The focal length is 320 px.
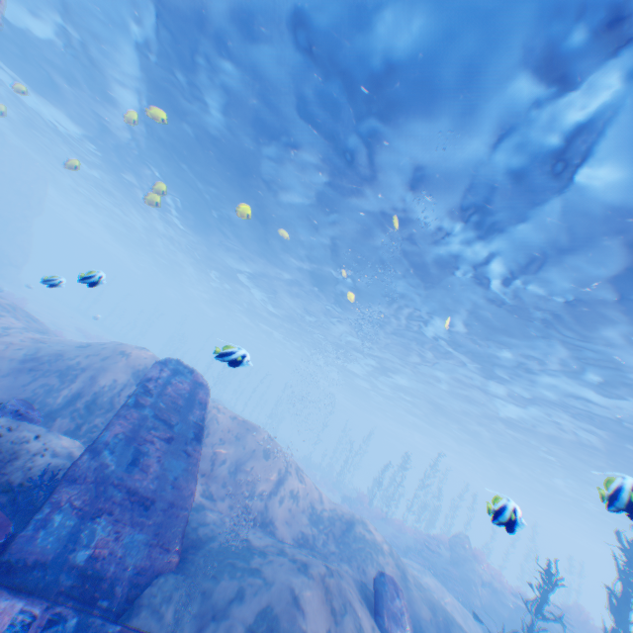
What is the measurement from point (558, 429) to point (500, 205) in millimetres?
19580

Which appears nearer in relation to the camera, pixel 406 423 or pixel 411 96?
pixel 411 96

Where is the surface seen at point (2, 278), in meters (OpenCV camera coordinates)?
(-33.08, -4.01, 33.34)

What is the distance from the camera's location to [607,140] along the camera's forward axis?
272 inches

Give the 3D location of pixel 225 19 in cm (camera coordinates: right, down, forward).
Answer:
(-268, -872, 928)

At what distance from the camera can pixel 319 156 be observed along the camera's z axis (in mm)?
11914

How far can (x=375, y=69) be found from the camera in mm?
8227

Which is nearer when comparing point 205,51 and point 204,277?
point 205,51

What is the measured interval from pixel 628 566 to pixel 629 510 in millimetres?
9449

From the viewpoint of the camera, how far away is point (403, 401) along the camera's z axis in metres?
40.0

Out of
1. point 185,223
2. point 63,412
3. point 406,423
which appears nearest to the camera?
point 63,412

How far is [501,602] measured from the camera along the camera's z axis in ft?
56.9

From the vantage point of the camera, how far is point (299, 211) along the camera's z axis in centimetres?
1584

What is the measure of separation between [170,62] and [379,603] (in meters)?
17.9

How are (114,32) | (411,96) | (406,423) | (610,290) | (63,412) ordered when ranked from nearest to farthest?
(411,96) < (63,412) < (610,290) < (114,32) < (406,423)

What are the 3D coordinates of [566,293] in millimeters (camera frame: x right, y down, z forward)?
(8772, -816, 11117)

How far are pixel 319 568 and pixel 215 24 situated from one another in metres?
14.6

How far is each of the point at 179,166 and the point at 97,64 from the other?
17.5ft

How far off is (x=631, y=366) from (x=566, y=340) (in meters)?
2.31

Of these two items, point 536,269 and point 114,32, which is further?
point 114,32

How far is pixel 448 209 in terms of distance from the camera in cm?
1077

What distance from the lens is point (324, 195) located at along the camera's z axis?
13688 millimetres

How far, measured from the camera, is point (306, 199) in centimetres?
1467
